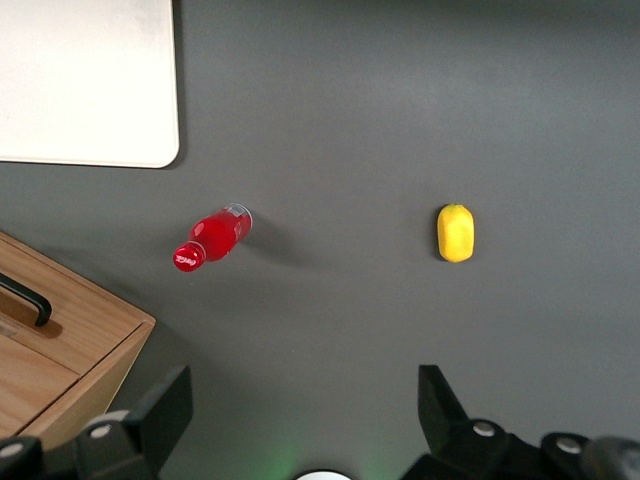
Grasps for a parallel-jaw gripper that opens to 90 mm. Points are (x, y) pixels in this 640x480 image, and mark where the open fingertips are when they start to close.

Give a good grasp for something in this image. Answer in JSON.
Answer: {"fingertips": [[423, 239], [480, 223]]}

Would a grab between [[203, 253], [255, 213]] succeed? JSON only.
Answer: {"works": false, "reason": "finger_hits_object"}

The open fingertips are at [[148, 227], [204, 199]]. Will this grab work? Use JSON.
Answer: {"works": false, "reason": "misses"}

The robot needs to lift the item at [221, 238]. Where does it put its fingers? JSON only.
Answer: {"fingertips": [[185, 229], [216, 264]]}

